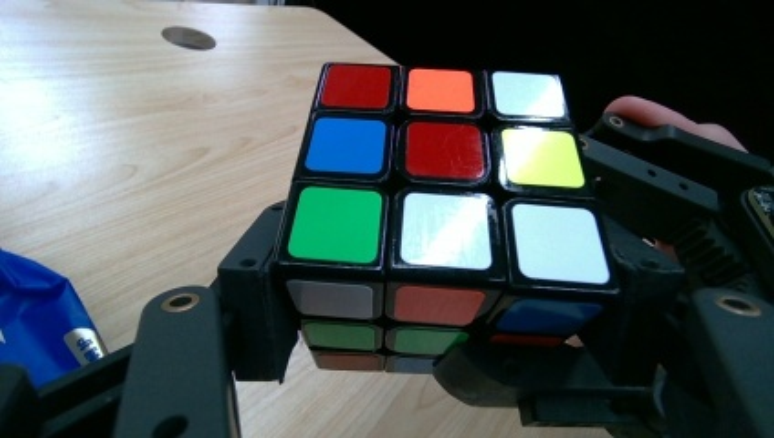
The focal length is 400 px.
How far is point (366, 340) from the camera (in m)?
0.083
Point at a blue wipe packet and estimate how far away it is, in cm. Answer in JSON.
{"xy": [50, 336], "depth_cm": 13.9}
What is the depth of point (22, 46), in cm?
29.6
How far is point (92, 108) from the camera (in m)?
0.275
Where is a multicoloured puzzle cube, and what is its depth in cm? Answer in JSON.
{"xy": [442, 245], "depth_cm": 6.7}
